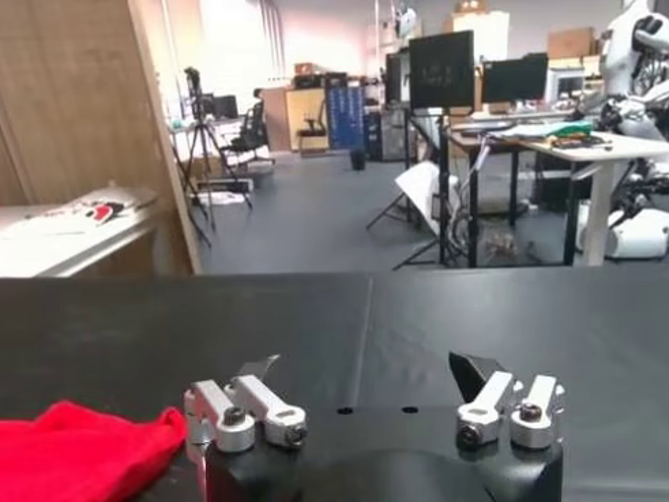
### Tell me the distance from the viewpoint to the spot at (653, 367).
0.39 m

### Tell me the distance from the viewpoint to the spot at (203, 243).
3.61 m

### Tell me the distance from the viewpoint to the spot at (369, 240).
3.33 m

